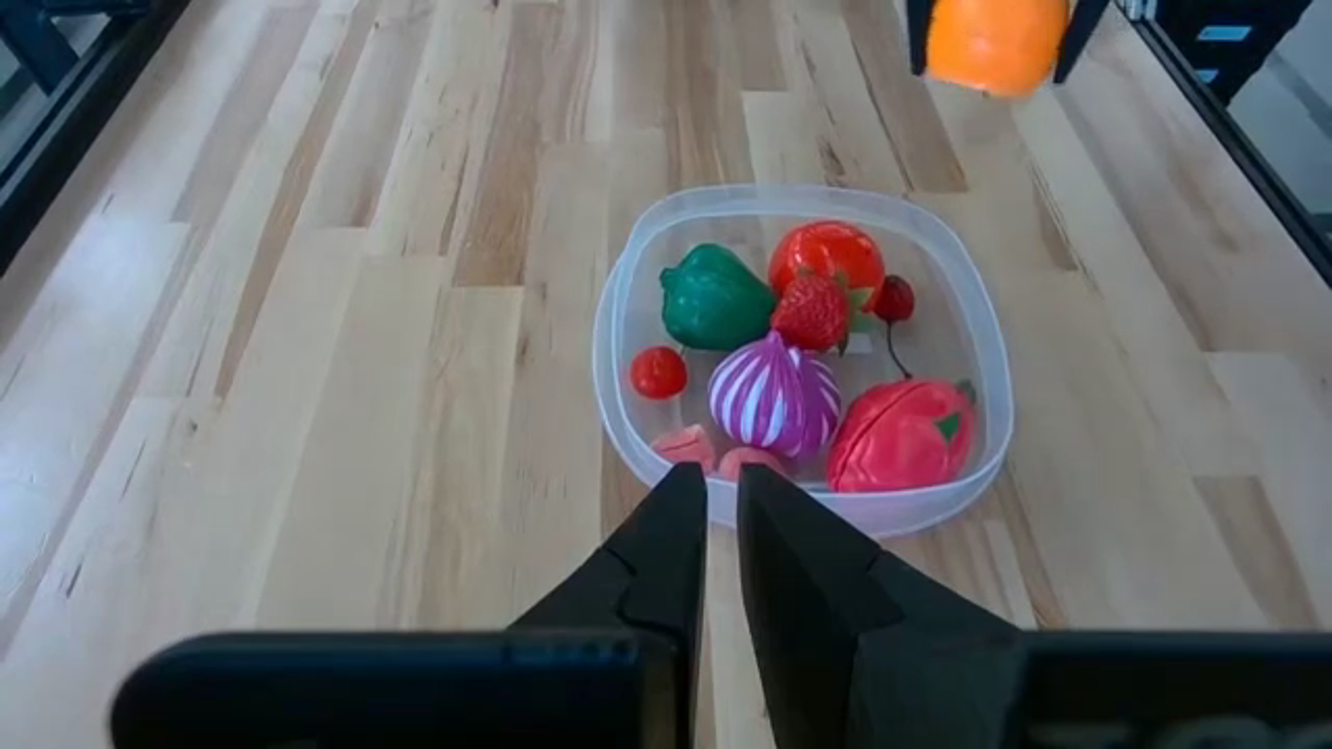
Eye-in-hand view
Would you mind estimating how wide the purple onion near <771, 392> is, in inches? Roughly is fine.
2
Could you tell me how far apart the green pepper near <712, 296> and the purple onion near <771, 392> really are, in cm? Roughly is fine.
6
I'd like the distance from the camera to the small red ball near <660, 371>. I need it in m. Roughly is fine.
0.32
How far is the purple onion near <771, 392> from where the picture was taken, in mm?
282
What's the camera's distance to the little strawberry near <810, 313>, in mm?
308
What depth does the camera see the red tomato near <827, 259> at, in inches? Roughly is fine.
12
